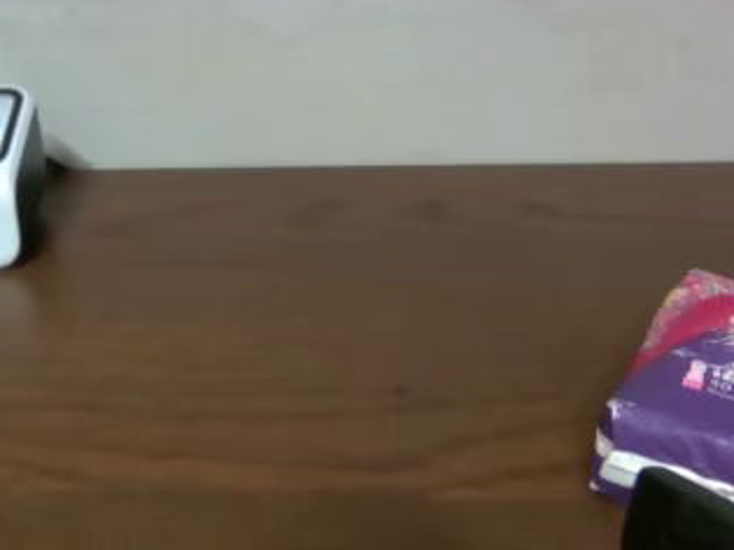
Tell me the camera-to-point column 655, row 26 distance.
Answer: 23 inches
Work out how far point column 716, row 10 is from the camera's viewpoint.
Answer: 23 inches
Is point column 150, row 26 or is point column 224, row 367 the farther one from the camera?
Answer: point column 150, row 26
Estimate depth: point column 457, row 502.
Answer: 13 inches
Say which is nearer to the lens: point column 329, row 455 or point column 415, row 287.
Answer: point column 329, row 455
